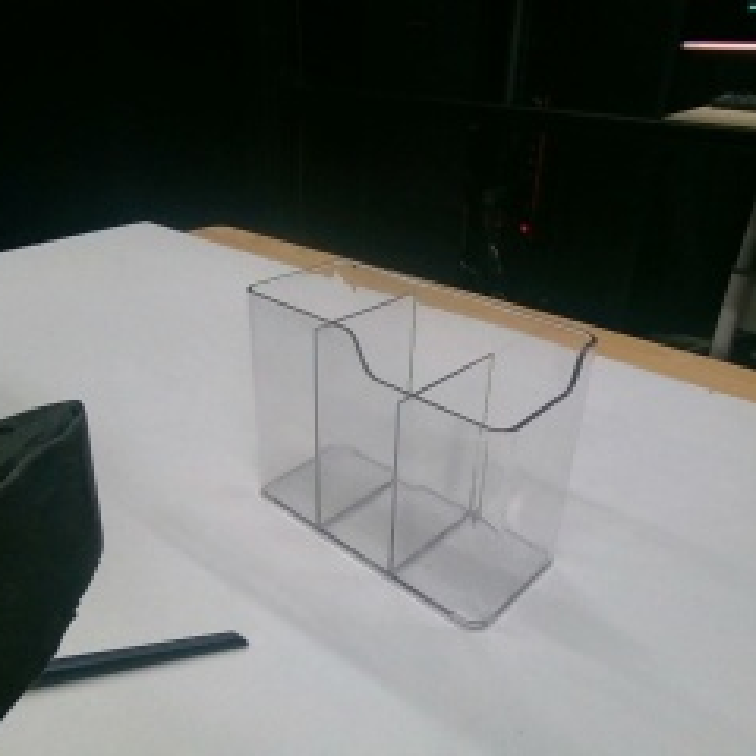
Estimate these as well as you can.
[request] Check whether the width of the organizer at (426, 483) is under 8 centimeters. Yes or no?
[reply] no
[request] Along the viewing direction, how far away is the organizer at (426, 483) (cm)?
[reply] 24.0
